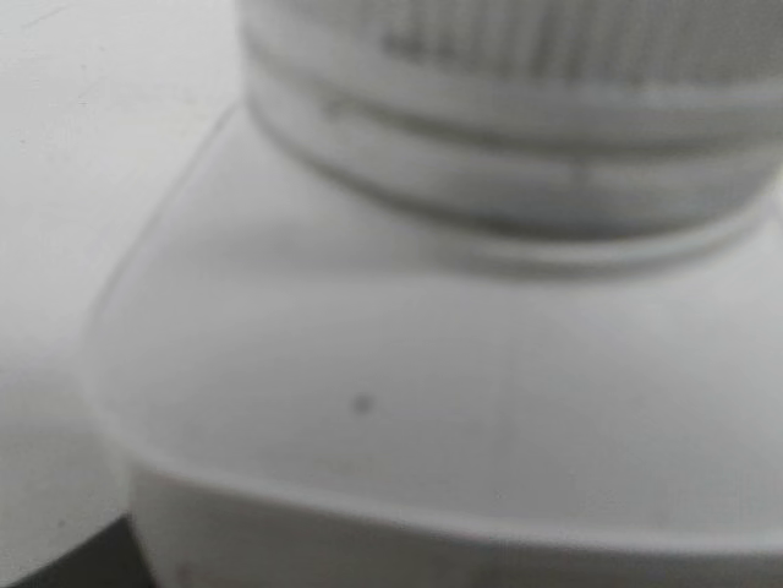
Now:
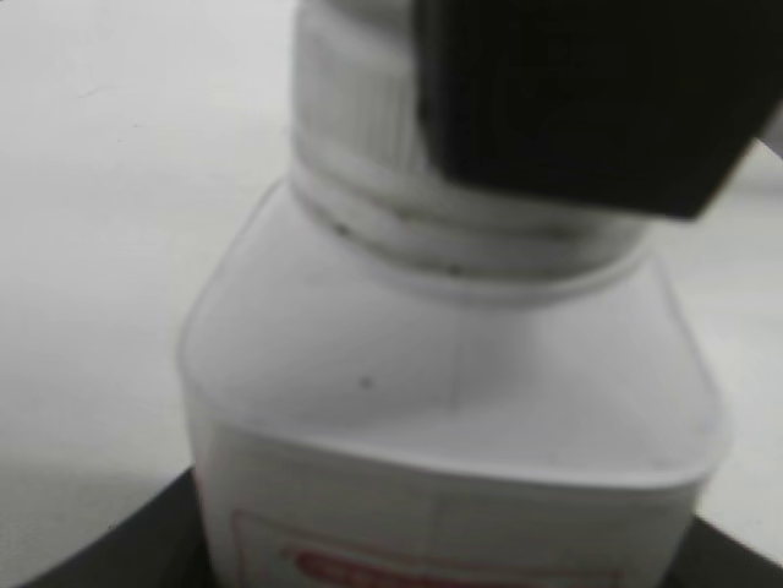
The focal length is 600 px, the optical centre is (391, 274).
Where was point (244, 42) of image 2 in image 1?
out of view
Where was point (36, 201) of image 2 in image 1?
[5, 133]
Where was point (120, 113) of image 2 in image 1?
[97, 26]
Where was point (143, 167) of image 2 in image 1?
[123, 87]
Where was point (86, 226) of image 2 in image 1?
[60, 158]
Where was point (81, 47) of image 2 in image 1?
out of view
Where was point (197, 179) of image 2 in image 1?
[183, 98]
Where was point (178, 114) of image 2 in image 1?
[160, 23]
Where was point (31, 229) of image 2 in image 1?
out of view
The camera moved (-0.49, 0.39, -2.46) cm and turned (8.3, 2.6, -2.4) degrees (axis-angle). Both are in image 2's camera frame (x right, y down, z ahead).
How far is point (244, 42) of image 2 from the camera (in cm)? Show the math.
Match in image 1: out of view, so can't triangulate
Depth by eye: about 42.8 cm
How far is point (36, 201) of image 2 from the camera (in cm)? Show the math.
Match in image 1: (5, 133)
Lens distortion: small
With the camera's turn undone = (5, 133) rotated by (-8.3, -2.6, 2.4) degrees = (-20, 203)
Disparity in x = -20 - 36 = -56 px
Pixels from centre = -20 - 391 = -411 px
Depth = (focal length * move right - pixels from centre * move ahead) / disparity = (600 * (-0.49) - (-411) * (-2.46)) / (-56) = (-294 - 1011.06) / (-56) = -1305.06 / (-56) = 23.3 cm
